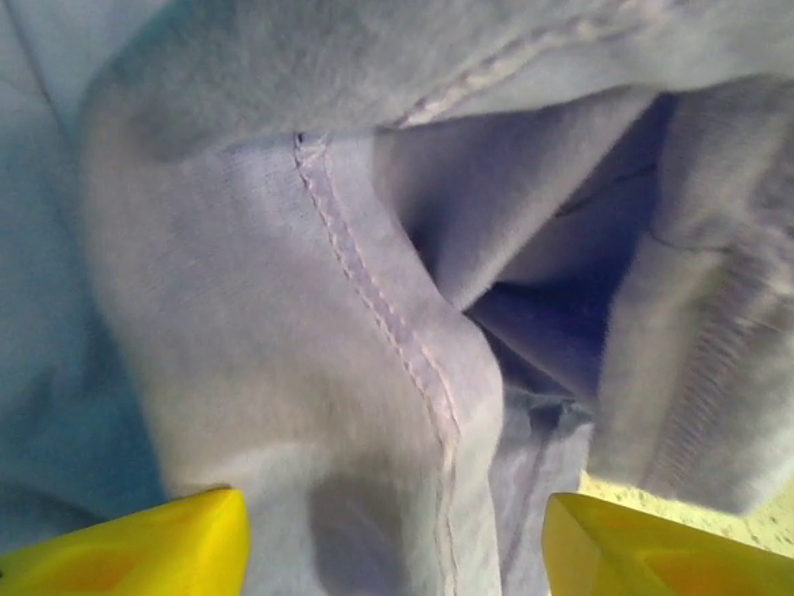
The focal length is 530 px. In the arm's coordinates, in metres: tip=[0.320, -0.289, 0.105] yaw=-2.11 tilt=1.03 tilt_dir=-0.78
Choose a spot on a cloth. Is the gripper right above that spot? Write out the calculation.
Cloth: pixel (370, 323)
Going straight down, the gripper lands at: (292, 563)
Gap right in the image ≈ -0.012 m, after correcting for the viewing angle (in raw pixels, the point is right of the landing spot)
Gap up in the image ≈ 0.028 m
Image right, in the arm's axes = (cos(yaw), sin(yaw)) = (cos(-2.11), sin(-2.11)) = (-0.513, -0.858)
Image up, in the arm's axes = (-sin(yaw), cos(yaw)) = (0.858, -0.513)
Move = gap right × image right + gap up × image up = -0.012 × (-0.513, -0.858) + 0.028 × (0.858, -0.513) = (0.030, -0.004) m
New position = tip + move = (0.320, -0.289) + (0.030, -0.004) = (0.350, -0.293) m
Length of the move = √(0.030² + (-0.004)²) = 0.030 m
Lined up (within 0.02 m)? 0.030 ≥ 0.02, so no
